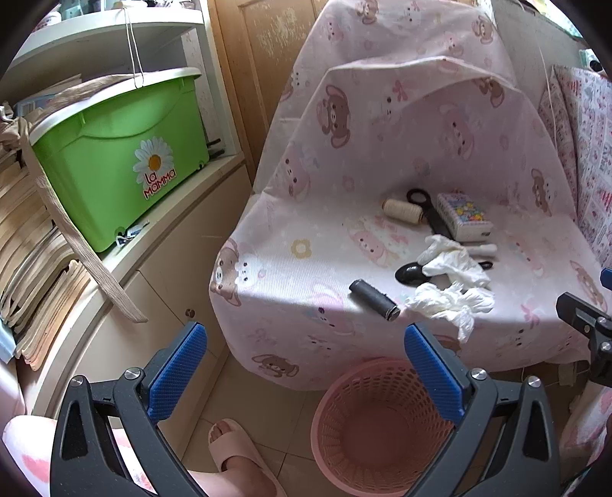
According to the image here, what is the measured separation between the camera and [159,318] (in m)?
0.38

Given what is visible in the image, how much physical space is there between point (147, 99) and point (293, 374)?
59.5cm

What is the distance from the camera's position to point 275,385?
54.8cm

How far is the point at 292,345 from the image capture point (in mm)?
332

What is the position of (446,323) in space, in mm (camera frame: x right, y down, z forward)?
(124, 59, 172)

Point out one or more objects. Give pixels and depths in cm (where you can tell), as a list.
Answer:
- dark cylinder [375,300]: 18.8 cm
- thread spool [402,208]
- patterned box [465,216]: 22.5 cm
- green bin [122,153]: 29.9 cm
- pink mesh waste basket [375,428]

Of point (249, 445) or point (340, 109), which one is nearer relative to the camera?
point (340, 109)

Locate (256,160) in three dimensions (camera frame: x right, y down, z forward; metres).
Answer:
(-0.170, -0.333, 0.769)

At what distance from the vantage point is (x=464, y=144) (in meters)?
0.25

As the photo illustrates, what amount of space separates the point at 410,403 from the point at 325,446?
0.22m

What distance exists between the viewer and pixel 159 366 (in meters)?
0.07

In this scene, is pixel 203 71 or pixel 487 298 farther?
pixel 203 71

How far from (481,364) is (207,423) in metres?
0.63

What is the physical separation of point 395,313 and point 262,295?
127mm

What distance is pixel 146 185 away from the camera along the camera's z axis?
0.38m

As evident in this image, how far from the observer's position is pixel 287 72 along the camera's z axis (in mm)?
557

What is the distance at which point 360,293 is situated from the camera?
0.654ft

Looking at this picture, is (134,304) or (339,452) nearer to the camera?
(134,304)
